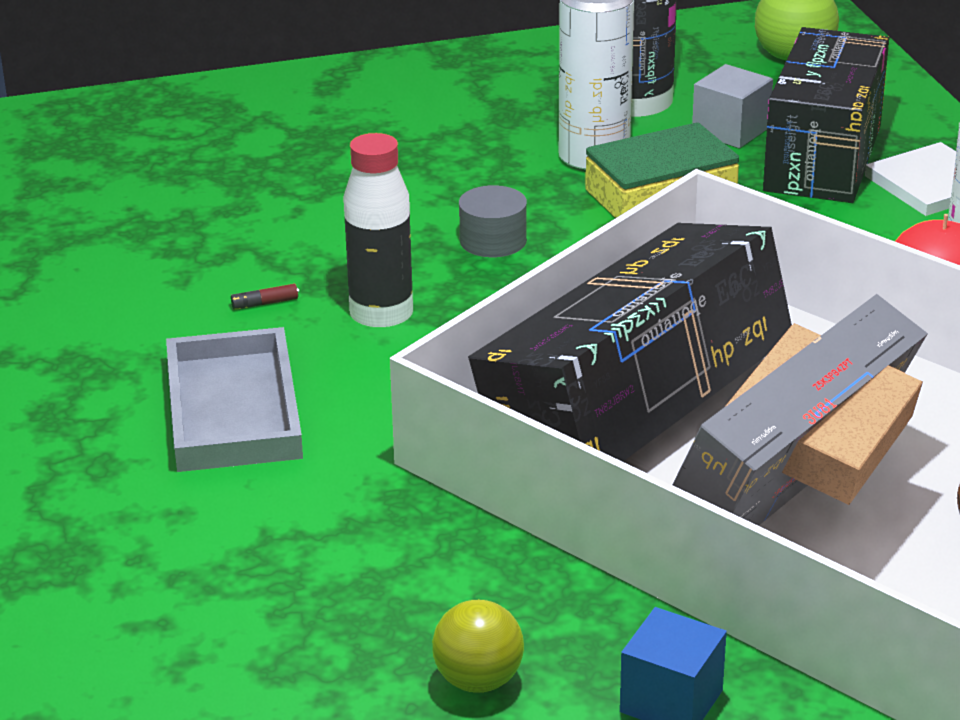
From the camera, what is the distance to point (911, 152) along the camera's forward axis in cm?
157.3

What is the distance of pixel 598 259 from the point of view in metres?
1.355

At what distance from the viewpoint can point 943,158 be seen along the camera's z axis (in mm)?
1565

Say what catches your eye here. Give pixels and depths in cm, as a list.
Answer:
- block [732,104]: 158.6 cm

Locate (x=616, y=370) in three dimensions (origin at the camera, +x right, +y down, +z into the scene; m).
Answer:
(0.078, 0.006, 1.214)

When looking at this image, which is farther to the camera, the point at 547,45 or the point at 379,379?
the point at 547,45

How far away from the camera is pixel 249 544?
1.205 meters

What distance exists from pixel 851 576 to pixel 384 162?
0.441m

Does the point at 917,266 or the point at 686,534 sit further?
the point at 917,266

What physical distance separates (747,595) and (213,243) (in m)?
0.542

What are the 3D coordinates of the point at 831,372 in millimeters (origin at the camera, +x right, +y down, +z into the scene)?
(194, 7, 1175)

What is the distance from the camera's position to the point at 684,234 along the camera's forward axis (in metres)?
1.336

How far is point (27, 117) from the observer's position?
5.455ft

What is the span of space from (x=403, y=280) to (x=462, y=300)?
2.16 inches

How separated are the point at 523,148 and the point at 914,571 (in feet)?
1.822

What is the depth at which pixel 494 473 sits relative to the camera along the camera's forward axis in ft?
3.967

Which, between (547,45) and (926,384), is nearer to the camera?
(926,384)

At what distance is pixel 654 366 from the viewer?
123.8cm
